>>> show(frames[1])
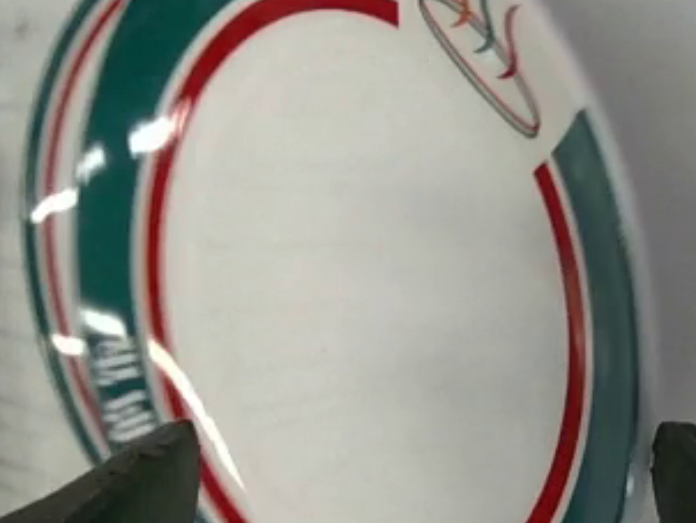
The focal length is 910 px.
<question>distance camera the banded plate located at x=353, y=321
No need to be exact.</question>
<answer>24 centimetres</answer>
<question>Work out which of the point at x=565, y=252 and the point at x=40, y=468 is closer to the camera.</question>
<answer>the point at x=565, y=252</answer>
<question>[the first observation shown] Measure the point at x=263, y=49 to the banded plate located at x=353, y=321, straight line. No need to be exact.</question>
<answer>7 centimetres</answer>
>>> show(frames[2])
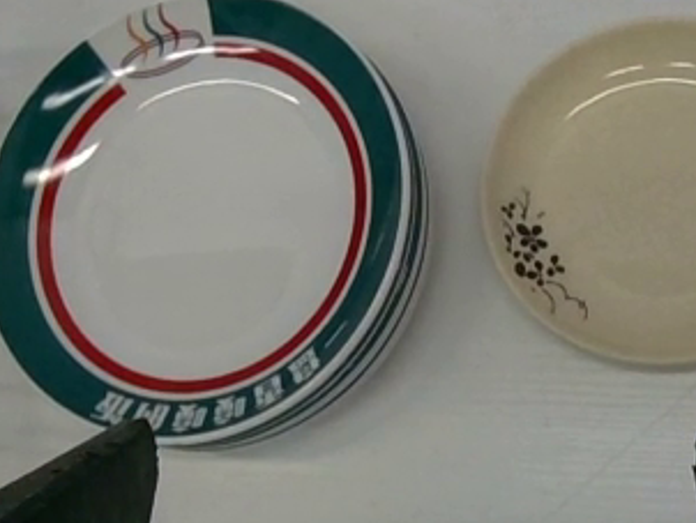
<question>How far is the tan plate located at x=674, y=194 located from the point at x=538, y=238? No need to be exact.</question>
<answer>6 centimetres</answer>
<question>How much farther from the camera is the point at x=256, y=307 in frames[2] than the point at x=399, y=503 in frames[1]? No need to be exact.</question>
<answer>16 centimetres</answer>
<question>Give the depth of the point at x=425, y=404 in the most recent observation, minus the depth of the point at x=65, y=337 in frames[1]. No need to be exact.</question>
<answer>10 centimetres</answer>
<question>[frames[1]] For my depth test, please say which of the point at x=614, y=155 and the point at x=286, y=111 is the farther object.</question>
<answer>the point at x=286, y=111</answer>
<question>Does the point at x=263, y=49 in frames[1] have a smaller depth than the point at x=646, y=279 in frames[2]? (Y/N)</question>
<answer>Y</answer>
